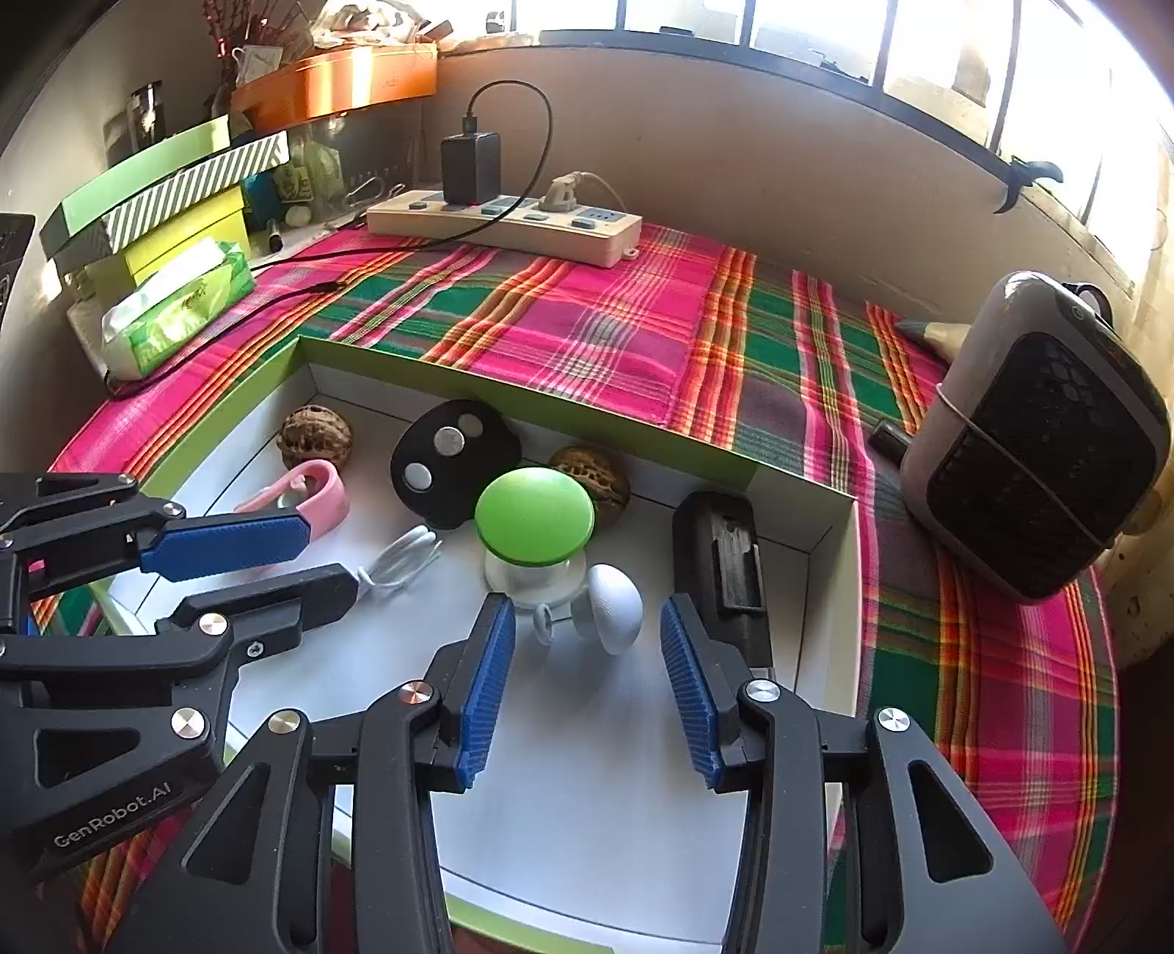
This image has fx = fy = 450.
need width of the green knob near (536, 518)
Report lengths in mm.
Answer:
It measures about 33 mm.
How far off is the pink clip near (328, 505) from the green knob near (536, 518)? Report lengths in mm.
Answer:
Roughly 79 mm in a straight line.
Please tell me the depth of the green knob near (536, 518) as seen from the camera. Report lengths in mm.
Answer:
The green knob near (536, 518) sits about 123 mm away.
